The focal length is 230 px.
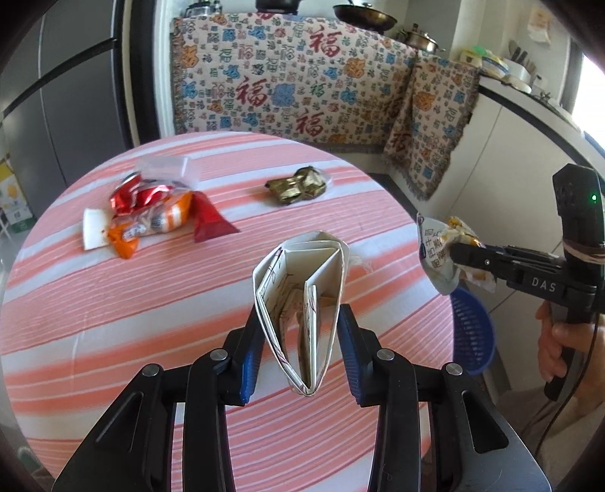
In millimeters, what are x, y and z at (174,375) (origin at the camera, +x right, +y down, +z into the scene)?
(-46, 46, 68)

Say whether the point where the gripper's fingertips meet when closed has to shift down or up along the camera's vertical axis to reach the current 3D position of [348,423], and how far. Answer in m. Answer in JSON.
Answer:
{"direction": "down", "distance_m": 0.100}

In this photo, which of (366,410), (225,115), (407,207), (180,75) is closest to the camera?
(366,410)

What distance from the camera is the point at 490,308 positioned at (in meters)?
0.60

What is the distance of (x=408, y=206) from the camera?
3.405 ft

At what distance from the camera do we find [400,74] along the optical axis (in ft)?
2.32

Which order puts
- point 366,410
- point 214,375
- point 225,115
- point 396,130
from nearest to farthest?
point 214,375 → point 366,410 → point 225,115 → point 396,130

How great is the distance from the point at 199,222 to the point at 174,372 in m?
0.16

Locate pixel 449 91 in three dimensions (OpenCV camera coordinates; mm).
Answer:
(565, -602, 592)

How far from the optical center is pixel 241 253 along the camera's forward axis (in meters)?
0.24

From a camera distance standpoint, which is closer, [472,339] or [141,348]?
[141,348]

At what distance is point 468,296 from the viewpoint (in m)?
0.51

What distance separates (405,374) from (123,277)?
0.843ft

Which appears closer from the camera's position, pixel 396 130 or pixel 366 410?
pixel 366 410

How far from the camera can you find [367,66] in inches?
26.62

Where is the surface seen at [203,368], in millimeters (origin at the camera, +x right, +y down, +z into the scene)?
(-33, 40, 68)

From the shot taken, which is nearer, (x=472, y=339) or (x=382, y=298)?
(x=382, y=298)

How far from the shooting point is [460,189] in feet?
2.33

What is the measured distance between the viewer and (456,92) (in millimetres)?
563

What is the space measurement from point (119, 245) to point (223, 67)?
29.49 inches

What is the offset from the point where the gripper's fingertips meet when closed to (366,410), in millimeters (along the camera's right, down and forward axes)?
(54, 94, 20)

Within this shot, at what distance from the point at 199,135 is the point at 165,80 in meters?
0.43

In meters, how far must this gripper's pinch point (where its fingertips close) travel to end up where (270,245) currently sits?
0.13

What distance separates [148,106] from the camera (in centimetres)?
57.2

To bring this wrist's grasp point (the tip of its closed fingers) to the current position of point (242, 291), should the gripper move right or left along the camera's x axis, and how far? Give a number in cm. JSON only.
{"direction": "left", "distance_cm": 5.3}

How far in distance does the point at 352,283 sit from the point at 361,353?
0.521 ft

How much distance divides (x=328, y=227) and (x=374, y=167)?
0.98m
